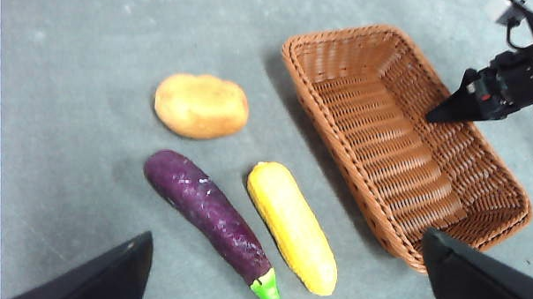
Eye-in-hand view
Query: Which one's closer to the fingers, the yellow bumpy vegetable near x=277, y=197 or the basket near x=416, y=175? Answer in a sentence.
Result: My pick is the yellow bumpy vegetable.
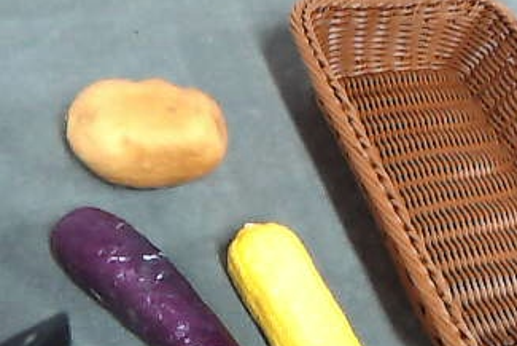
Query: Which one's closer to the fingers, the potato near x=153, y=131 or the basket near x=511, y=214? Answer in a sentence.
Result: My pick is the potato.
